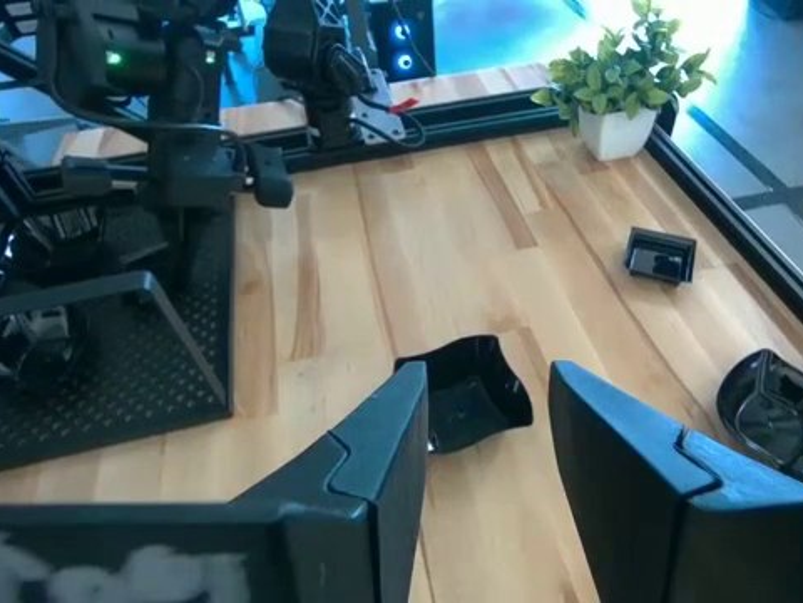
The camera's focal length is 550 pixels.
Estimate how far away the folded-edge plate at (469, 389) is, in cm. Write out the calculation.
Physical size ≈ 7.7 cm
Edges: (448, 344), (482, 440)
Apparent size = √((482 − 448)² + (440 − 344)²) = 102 px
Distance = focal length × physical size ÷ apparent size = 550 × 7.7 ÷ 102 = 41.5 cm
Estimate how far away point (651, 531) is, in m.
0.066
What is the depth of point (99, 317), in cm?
50.2
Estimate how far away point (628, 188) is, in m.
0.608
